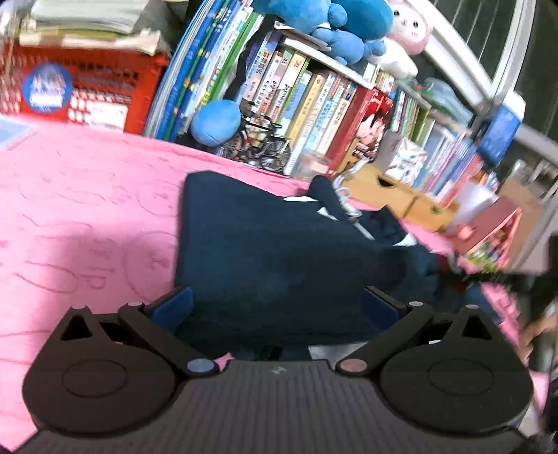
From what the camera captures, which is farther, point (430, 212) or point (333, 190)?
point (430, 212)

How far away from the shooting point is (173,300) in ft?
0.364

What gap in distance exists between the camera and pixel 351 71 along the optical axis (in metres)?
0.408

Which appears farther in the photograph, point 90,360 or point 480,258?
point 480,258

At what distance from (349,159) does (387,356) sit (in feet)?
1.568

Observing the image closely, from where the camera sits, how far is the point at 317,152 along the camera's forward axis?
1.627 ft

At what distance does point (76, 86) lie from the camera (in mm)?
243

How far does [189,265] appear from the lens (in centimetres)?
18.3

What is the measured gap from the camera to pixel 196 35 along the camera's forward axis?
11.11 inches

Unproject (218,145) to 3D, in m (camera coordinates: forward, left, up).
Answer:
(0.372, 0.090, 0.120)

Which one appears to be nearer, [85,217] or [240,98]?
[85,217]

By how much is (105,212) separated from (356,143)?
0.448 m

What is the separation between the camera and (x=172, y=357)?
0.061 m

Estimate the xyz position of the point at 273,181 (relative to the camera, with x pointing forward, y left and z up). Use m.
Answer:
(0.420, 0.008, 0.072)

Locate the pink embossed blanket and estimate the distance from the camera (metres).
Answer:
(87,210), 0.181 metres

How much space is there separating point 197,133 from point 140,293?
265 mm

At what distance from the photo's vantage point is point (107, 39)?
18.3 cm

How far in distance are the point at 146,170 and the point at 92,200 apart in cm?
10.0
